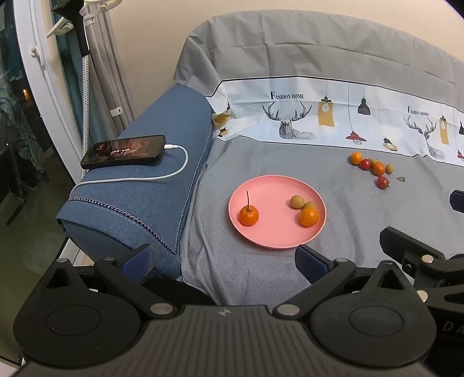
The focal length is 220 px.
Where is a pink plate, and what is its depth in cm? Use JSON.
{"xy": [279, 228], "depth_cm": 41.0}
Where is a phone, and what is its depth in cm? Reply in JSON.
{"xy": [134, 151], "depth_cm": 35.3}
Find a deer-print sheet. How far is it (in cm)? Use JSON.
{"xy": [295, 109], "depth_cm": 70.8}
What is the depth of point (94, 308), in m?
0.05
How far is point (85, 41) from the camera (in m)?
0.48
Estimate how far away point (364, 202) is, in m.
0.43
